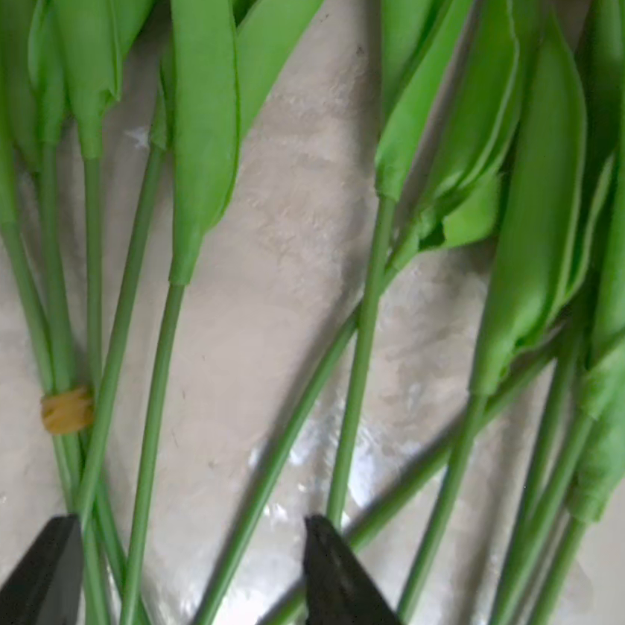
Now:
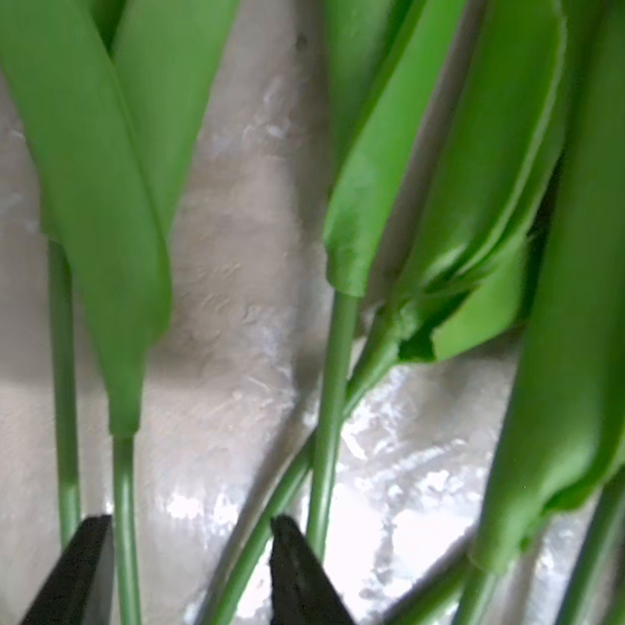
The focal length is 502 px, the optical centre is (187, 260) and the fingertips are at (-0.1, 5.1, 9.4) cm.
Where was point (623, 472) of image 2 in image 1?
[563, 322]
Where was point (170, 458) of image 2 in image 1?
[251, 326]
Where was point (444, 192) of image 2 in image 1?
[448, 145]
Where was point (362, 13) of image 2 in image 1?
[405, 27]
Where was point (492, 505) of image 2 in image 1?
[482, 344]
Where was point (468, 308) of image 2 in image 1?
[465, 208]
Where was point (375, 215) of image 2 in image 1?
[408, 146]
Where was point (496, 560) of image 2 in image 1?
[484, 386]
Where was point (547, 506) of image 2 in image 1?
[517, 344]
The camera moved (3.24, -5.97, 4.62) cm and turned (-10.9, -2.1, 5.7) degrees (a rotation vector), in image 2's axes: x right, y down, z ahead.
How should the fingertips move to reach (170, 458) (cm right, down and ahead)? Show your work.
In image 1: (251, 326)
Lens distortion: small
Corrected for the turn = (251, 326) rotated by (10.9, 2.1, -5.7) degrees = (271, 223)
Disparity in y = 223 - 458 = -235 px
Pixels from centre = 223 - 260 = -37 px
Depth = (focal length · move down - pixels from centre · move ahead) / disparity = (502 · (-5.97) - (-37) · 4.62) / (-235) = (-2996.94 - (-170.94)) / (-235) = -2826 / (-235) = 12.0 cm
Right of the camera ≈ -0.4 cm
Down from the camera ≈ 4.4 cm
Offset = (right, down, depth) - fingertips = (-0.4, 4.4, 12.0) - (-0.1, 5.1, 9.4) = (-0.3, -0.7, 2.6) cm
Is that point where the fingertips would close? no
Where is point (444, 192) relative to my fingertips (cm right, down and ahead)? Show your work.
In image 1: (448, 145)
Lens distortion: small
Corrected for the turn = (448, 145) rotated by (10.9, 2.1, -5.7) degrees = (473, 5)
Disparity in y = 5 - 192 = -187 px
Pixels from centre = 5 - 260 = -255 px
Depth = (focal length · move down - pixels from centre · move ahead) / disparity = (502 · (-5.97) - (-255) · 4.62) / (-187) = (-2996.94 - (-1178.1)) / (-187) = -1818.84 / (-187) = 9.7 cm
Right of the camera = (x - centre x) · depth / focal length = (444 - 187) · 9.7 / 502 = 5.0 cm
Down from the camera = (y - centre y) · depth / focal length = (192 - 260) · 9.7 / 502 = -1.3 cm
Offset = (right, down, depth) - fingertips = (5.0, -1.3, 9.7) - (-0.1, 5.1, 9.4) = (5.1, -6.4, 0.3) cm
Is that point where the fingertips would close? no
